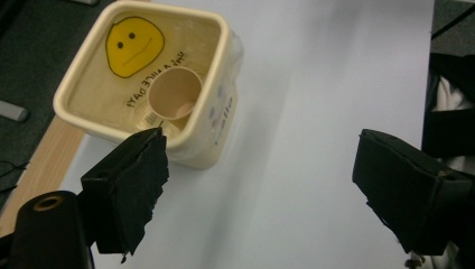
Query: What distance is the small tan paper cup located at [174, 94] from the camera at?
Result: Approximately 350 mm.
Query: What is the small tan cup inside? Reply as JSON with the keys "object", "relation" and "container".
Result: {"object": "small tan cup", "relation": "in", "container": "cream-coloured bin"}
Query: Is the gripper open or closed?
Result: The gripper is open.
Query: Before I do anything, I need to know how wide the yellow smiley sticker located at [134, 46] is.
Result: About 75 mm.
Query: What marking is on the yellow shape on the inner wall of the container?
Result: It has a simple face with two dark eyes and a curved line for a mouth.
